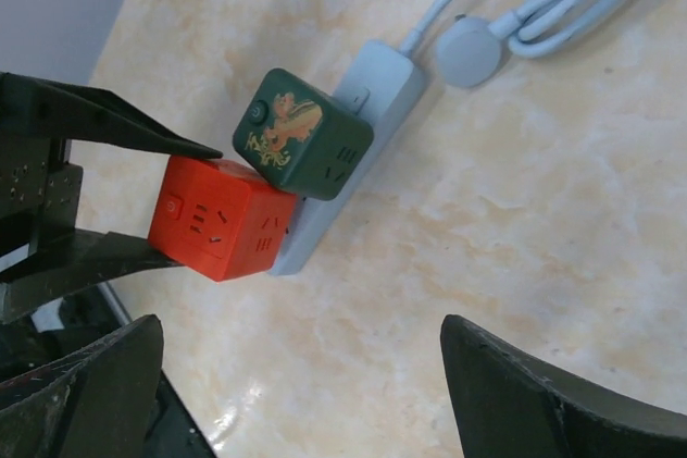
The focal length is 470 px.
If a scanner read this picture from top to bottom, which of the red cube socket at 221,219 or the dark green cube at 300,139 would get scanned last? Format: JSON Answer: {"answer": "the red cube socket"}
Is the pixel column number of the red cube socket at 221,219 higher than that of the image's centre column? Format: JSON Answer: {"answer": "no"}
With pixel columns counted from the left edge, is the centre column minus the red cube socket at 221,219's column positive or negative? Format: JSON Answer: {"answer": "positive"}
